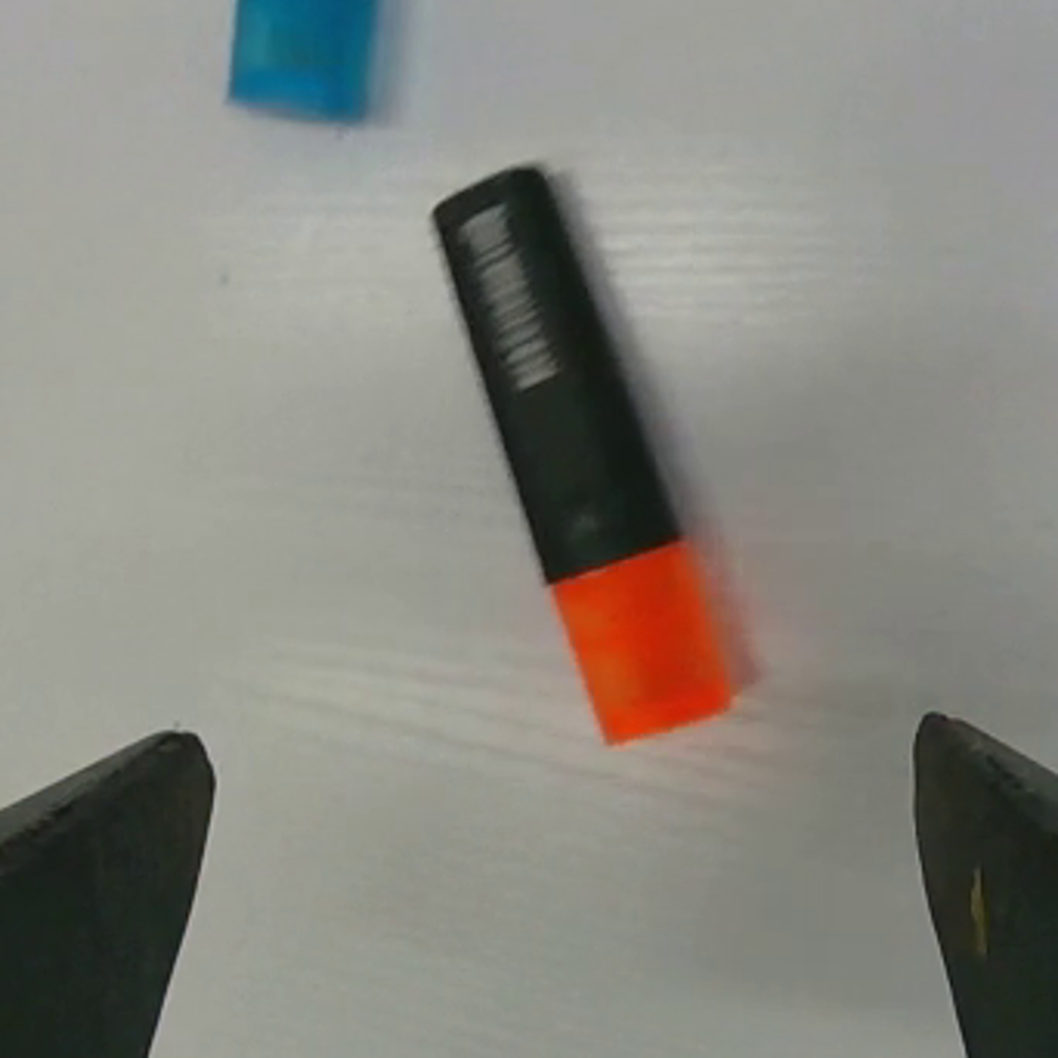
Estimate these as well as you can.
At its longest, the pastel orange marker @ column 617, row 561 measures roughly ten centimetres.
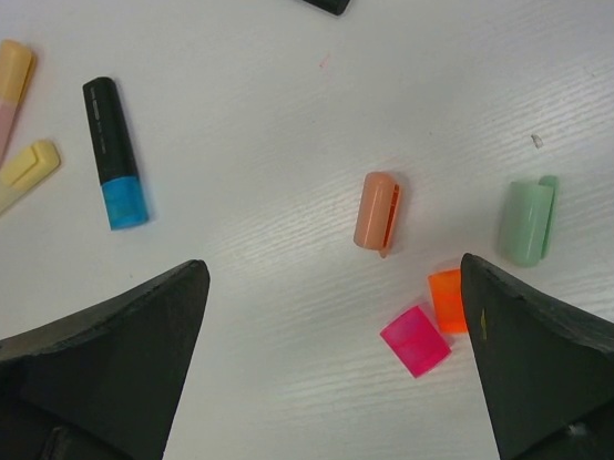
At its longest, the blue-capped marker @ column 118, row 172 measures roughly ten centimetres.
